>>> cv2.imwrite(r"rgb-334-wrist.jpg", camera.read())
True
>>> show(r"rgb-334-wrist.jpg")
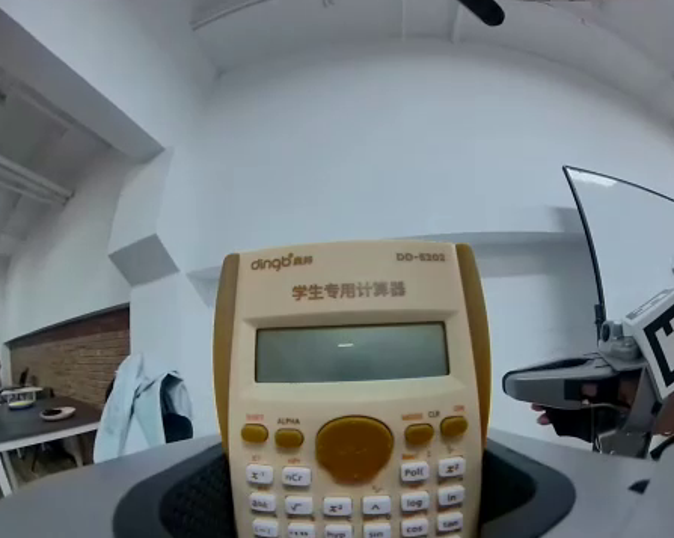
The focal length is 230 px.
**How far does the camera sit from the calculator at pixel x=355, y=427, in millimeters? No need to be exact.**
about 67 mm

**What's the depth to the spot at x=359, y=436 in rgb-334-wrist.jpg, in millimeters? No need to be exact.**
about 66 mm

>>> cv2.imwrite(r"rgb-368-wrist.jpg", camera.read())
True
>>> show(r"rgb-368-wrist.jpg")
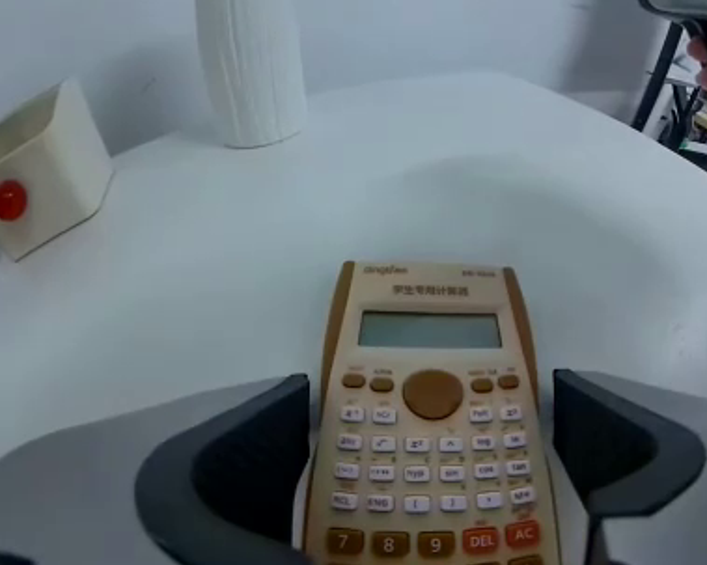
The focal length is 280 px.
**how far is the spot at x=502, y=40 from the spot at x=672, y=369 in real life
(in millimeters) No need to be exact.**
about 777 mm

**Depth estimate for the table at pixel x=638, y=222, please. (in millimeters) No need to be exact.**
about 144 mm

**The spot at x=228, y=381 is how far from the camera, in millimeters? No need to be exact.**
about 126 mm

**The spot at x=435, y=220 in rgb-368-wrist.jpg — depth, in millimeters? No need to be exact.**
about 169 mm

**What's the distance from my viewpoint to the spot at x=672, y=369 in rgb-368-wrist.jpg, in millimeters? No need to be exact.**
about 83 mm

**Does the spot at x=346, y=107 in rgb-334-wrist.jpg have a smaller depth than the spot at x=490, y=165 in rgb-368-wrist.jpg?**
no

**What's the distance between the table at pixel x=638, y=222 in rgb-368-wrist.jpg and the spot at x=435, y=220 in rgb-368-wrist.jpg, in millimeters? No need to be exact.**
about 171 mm

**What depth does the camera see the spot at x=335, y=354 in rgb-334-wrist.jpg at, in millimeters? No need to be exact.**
about 83 mm

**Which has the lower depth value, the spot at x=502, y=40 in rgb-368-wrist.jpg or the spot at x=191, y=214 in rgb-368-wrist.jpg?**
the spot at x=191, y=214 in rgb-368-wrist.jpg

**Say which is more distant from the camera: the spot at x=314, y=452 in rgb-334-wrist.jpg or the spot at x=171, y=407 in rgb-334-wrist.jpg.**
the spot at x=171, y=407 in rgb-334-wrist.jpg

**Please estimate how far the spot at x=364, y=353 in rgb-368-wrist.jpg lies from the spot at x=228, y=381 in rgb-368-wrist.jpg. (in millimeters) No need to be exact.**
about 73 mm

